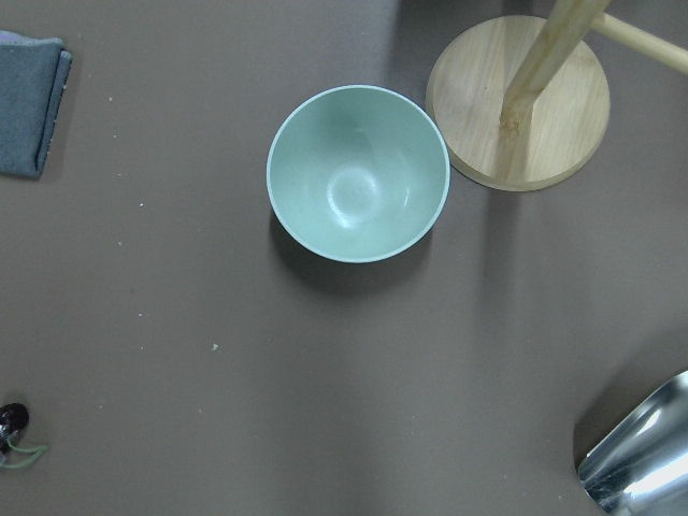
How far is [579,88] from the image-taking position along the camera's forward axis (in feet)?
1.349

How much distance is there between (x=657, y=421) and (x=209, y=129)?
423 mm

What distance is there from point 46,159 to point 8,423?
8.76 inches

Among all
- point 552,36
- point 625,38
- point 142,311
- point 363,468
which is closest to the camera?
point 625,38

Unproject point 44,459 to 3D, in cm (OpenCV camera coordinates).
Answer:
(-24.6, 16.6, 40.5)

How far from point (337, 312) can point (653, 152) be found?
294 mm

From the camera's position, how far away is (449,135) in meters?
0.412

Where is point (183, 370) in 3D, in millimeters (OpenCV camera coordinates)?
(-133, 94, 408)

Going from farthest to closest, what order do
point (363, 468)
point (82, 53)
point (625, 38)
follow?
point (82, 53) > point (363, 468) > point (625, 38)

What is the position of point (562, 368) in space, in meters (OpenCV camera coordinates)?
(0.172, 0.088, 0.392)

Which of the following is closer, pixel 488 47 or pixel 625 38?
pixel 625 38

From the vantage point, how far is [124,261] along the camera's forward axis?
1.385 feet

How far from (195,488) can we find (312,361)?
136mm

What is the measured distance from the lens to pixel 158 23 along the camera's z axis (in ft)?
1.472

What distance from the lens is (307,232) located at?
0.380m

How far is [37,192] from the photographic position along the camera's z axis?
434 mm

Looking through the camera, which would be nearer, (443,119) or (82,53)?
(443,119)

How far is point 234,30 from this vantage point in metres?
0.444

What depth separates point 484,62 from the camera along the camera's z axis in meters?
0.419

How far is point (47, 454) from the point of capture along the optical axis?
40.5 cm

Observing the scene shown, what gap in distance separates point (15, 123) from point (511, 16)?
437 millimetres

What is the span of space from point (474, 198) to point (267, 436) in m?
0.258
